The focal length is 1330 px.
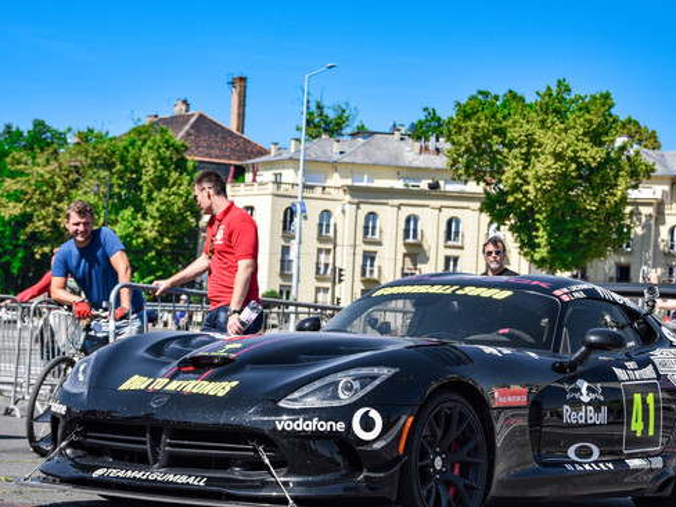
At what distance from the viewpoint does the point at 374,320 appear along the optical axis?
743 centimetres

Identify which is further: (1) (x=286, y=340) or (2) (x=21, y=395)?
(2) (x=21, y=395)

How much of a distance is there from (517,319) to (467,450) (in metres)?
1.27

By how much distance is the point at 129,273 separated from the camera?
10531 mm

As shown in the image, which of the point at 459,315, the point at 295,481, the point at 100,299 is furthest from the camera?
the point at 100,299

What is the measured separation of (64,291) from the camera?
10.6 meters

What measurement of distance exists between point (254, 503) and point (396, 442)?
0.67 m

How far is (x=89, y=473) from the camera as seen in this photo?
5997mm

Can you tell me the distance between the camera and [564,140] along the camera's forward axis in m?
79.0

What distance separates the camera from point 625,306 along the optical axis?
25.9 feet

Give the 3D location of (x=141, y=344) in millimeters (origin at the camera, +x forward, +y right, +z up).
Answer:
(6696, -985, -456)

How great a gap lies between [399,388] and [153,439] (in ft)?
3.64

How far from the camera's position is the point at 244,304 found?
9.10 metres

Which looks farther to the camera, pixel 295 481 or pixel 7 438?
pixel 7 438

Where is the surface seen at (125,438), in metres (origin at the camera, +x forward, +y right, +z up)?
(5.98, -0.95, -0.83)

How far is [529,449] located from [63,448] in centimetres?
224

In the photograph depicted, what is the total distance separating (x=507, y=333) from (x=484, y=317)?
16 cm

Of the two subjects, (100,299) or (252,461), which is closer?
(252,461)

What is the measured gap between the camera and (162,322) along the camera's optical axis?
12.1 meters

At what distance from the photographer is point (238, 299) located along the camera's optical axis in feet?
29.4

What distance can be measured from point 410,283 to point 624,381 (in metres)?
1.37

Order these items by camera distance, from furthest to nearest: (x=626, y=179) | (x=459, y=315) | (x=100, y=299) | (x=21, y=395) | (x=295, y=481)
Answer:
(x=626, y=179), (x=21, y=395), (x=100, y=299), (x=459, y=315), (x=295, y=481)

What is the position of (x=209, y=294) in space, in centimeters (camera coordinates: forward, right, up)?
(959, -92, -29)
